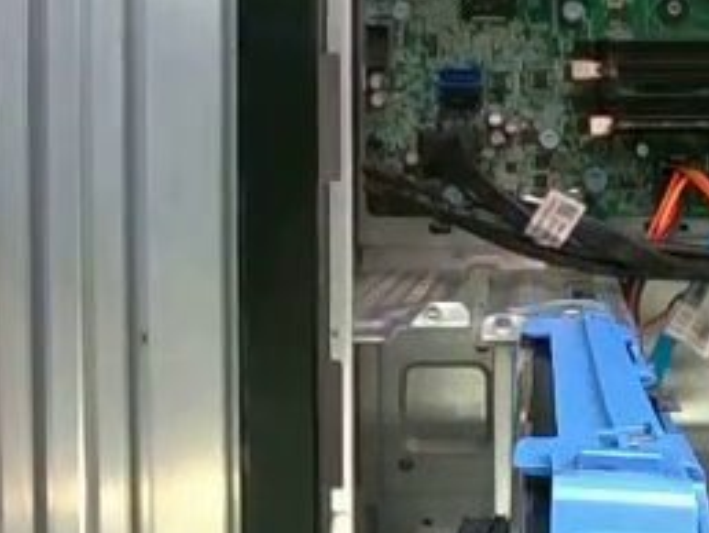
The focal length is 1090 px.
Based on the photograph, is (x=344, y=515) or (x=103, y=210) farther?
(x=103, y=210)

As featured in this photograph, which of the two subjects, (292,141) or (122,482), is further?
(122,482)

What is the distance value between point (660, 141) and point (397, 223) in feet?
0.350

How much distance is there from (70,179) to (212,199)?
59 mm

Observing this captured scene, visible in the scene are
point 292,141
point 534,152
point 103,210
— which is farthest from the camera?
point 103,210

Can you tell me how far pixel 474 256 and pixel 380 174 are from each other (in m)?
0.060

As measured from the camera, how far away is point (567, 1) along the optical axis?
40.0 cm

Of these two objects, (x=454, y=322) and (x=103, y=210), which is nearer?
(x=454, y=322)

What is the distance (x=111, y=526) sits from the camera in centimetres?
47.6

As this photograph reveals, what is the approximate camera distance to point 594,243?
0.344 m

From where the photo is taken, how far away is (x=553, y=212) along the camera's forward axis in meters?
0.343

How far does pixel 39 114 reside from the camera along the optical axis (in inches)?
18.12

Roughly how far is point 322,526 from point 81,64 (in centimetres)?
24.9

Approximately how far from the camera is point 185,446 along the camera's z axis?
0.465 m

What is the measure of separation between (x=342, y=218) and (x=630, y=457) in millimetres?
144

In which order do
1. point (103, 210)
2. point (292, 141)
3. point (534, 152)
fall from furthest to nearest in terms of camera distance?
point (103, 210)
point (534, 152)
point (292, 141)

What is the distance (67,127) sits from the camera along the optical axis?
1.505 feet

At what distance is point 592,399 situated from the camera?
18.3cm

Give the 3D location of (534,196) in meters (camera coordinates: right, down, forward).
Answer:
(0.068, -0.026, 0.410)

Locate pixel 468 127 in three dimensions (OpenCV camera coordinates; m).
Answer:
(0.043, -0.053, 0.411)

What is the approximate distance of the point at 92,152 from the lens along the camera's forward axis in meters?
0.458

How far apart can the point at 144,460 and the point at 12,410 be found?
0.189ft

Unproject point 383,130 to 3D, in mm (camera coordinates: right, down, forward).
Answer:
(11, -52, 416)
